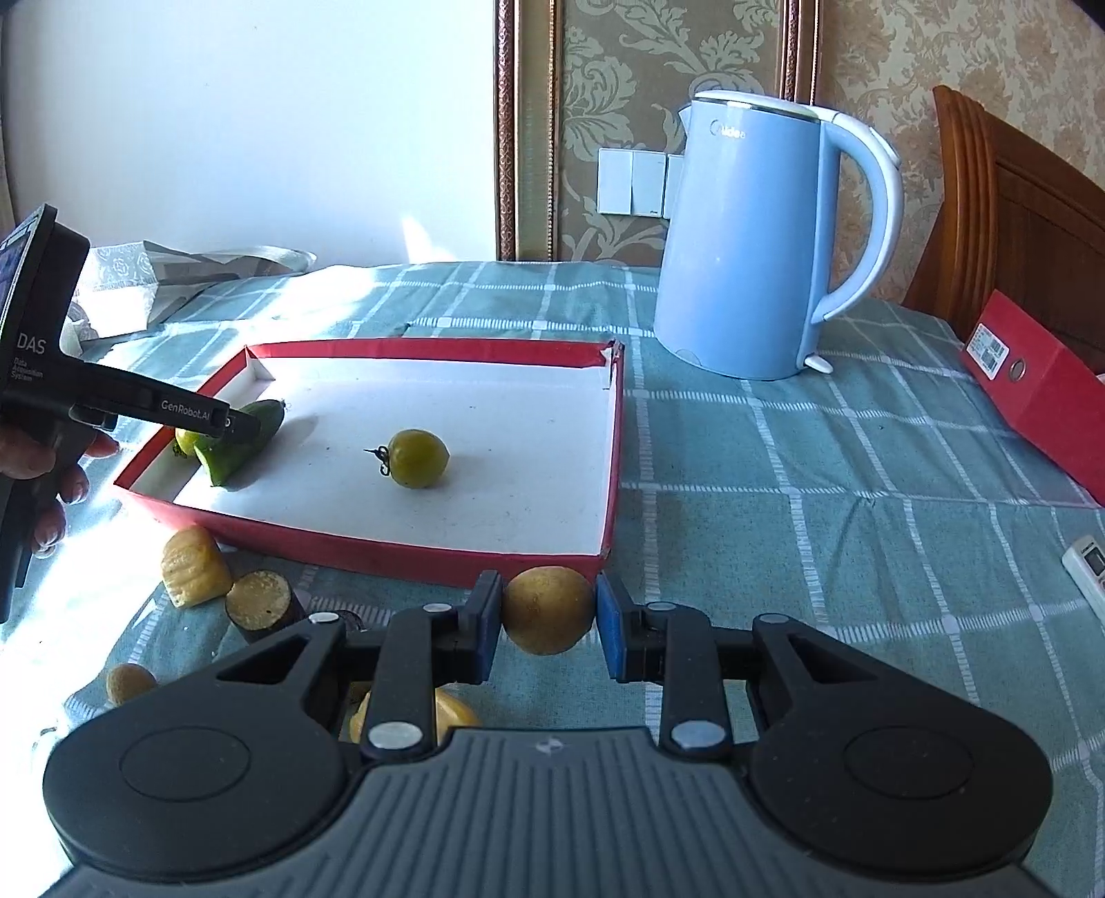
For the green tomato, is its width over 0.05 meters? nope
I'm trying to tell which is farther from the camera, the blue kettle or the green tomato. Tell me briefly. the blue kettle
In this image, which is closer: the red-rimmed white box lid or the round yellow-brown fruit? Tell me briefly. It looks like the round yellow-brown fruit is nearer.
